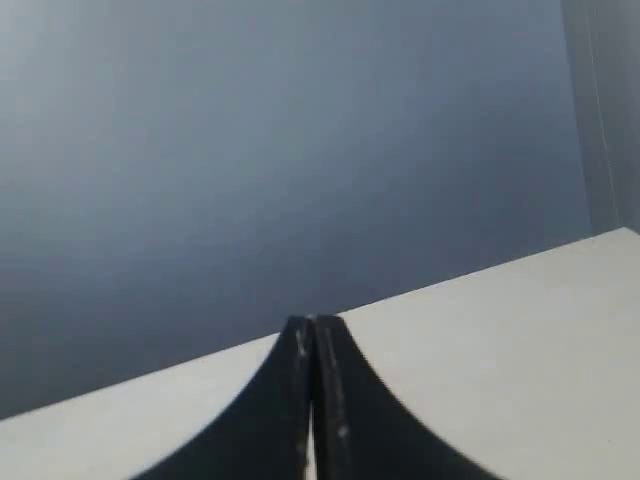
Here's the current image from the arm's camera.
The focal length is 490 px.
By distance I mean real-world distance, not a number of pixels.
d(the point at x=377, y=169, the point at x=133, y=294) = 503 mm
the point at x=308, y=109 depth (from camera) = 843 mm
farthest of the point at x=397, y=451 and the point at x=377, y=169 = the point at x=377, y=169
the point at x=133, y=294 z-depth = 914 mm
